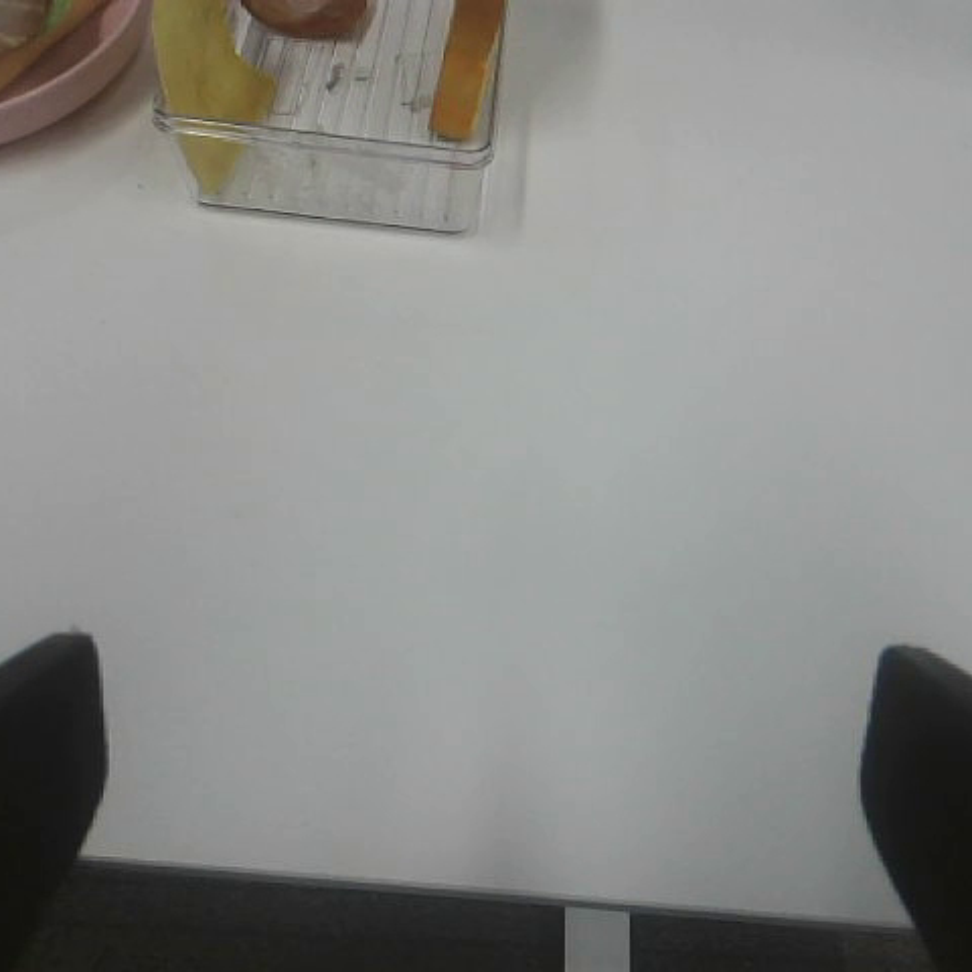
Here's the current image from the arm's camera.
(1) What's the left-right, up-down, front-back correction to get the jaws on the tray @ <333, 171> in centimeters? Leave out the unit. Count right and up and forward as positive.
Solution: -6, 3, 31
